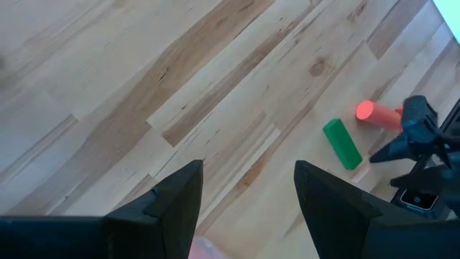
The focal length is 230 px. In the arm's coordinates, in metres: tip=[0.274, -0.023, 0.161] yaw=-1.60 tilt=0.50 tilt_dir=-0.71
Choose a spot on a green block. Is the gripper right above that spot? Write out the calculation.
Green block: pixel (347, 152)
Where the gripper would land: (191, 151)
Error right in the image ~ 0.224 m
Error up in the image ~ -0.003 m
Image right, in the arm's axes = (cos(yaw), sin(yaw)) = (cos(-1.60), sin(-1.60)) = (-0.029, -1.000)
Image up, in the arm's axes = (-sin(yaw), cos(yaw)) = (1.000, -0.029)
Move = error right * image right + error up * image up = 0.224 * (-0.029, -1.000) + (-0.003) * (1.000, -0.029) = (-0.009, -0.224) m
Goal = tip + move = (0.274, -0.023) + (-0.009, -0.224) = (0.265, -0.247) m
Distance to move = sqrt((-0.009)**2 + (-0.224)**2) = 0.224 m
Lined up (within 0.02 m)? 0.224 >= 0.02, so no
